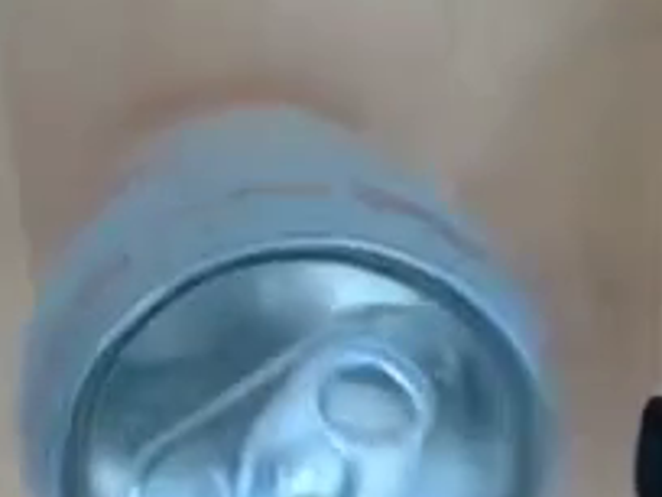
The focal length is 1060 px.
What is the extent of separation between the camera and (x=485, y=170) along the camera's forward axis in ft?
0.77

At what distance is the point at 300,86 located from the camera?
223mm

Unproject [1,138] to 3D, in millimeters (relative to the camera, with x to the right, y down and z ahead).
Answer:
(-68, -23, 214)

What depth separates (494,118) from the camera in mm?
231

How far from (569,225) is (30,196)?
116 millimetres

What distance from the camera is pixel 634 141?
0.24 metres

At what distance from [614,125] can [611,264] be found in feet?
0.10

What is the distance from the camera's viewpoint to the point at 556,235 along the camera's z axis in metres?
0.24

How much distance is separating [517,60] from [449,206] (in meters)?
0.03

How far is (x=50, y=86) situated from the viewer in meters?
0.21

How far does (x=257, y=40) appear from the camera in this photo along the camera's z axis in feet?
0.72

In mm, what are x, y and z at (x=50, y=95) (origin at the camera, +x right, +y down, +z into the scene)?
(-58, -32, 214)

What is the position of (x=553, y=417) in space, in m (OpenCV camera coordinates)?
(0.049, 0.038, 0.246)

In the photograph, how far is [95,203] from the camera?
0.22m

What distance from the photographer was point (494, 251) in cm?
23.7
